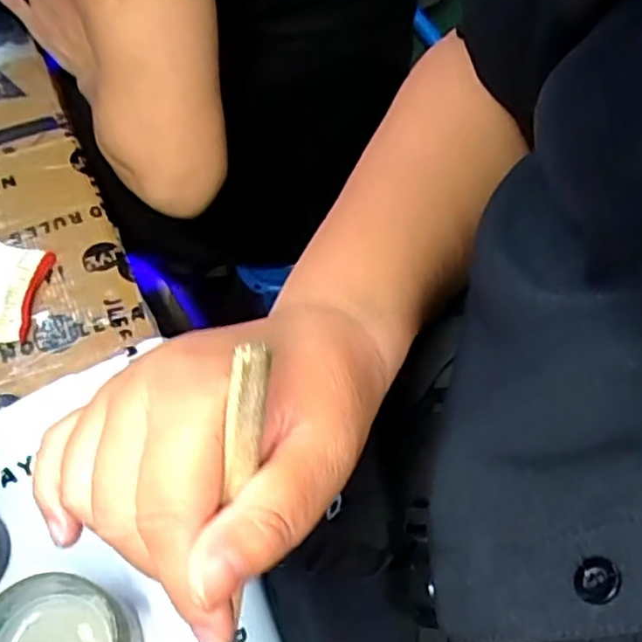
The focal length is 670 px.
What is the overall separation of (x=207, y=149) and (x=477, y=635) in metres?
0.447

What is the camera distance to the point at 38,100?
65.8 cm

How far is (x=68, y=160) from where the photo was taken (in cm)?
61.8

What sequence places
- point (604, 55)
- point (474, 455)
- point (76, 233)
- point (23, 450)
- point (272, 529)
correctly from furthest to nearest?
1. point (76, 233)
2. point (23, 450)
3. point (604, 55)
4. point (474, 455)
5. point (272, 529)

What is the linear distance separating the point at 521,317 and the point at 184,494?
0.105 m

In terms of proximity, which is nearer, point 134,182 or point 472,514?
point 472,514

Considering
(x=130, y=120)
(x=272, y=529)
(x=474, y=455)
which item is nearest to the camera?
(x=272, y=529)

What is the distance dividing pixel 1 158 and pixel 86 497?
50.3 centimetres

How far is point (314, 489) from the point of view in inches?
7.50

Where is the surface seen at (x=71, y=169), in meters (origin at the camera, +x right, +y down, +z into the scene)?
(-0.219, -0.130, 0.613)

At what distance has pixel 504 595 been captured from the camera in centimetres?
18.0

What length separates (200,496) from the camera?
0.586 feet

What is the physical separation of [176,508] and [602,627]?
11.4cm

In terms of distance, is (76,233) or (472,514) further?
(76,233)

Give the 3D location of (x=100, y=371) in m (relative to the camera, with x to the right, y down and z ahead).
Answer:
(-0.164, 0.040, 0.502)

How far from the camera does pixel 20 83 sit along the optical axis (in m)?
0.674

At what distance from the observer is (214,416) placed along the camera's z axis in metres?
0.185

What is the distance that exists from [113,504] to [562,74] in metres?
0.204

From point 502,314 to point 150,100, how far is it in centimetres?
39.9

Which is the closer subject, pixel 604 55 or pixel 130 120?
pixel 604 55

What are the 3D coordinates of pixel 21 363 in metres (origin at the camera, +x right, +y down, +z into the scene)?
(-0.226, 0.035, 0.510)

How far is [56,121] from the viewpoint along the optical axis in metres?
0.653

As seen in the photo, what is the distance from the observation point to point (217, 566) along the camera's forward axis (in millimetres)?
166
